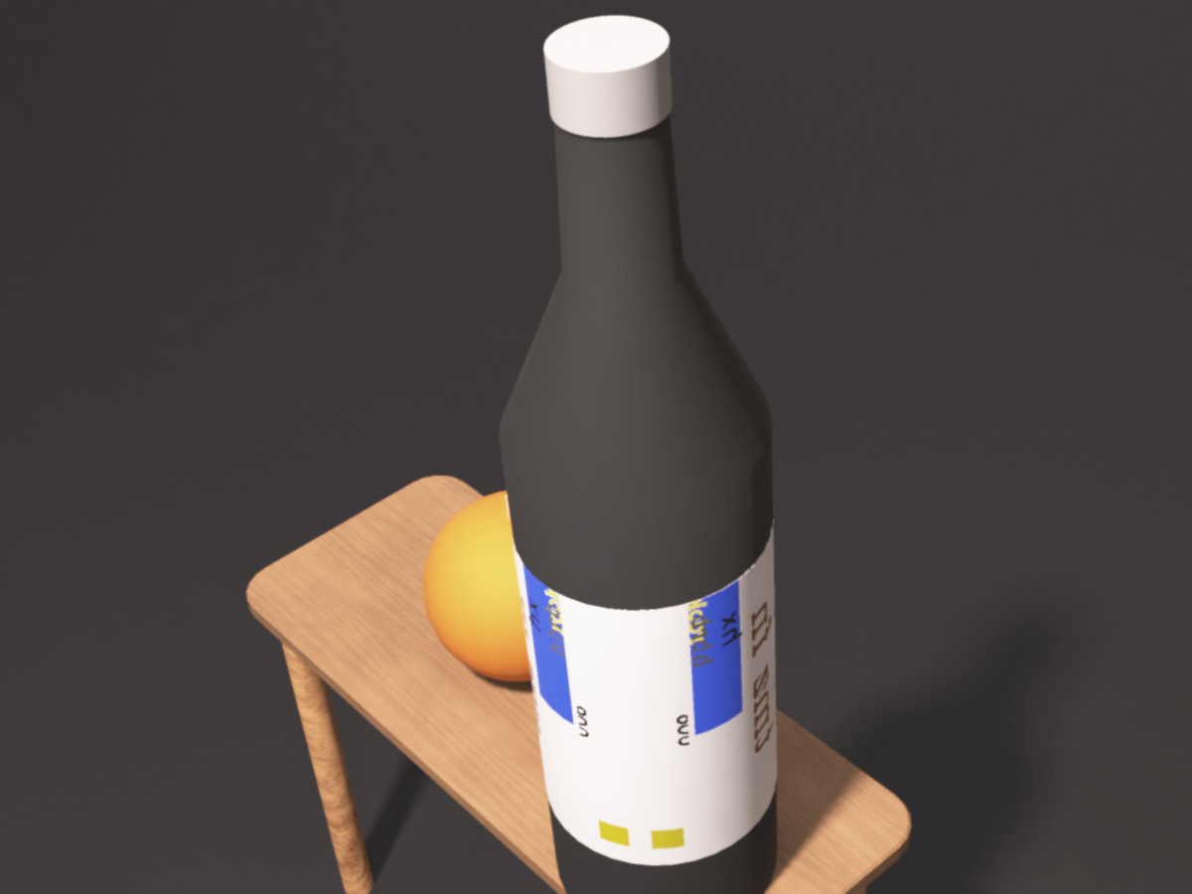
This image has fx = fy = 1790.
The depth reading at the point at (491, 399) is 112.6 centimetres.
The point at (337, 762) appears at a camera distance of 77.6 centimetres.
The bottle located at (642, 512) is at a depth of 46.9 centimetres.
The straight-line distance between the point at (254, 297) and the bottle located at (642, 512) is 81.8 centimetres.
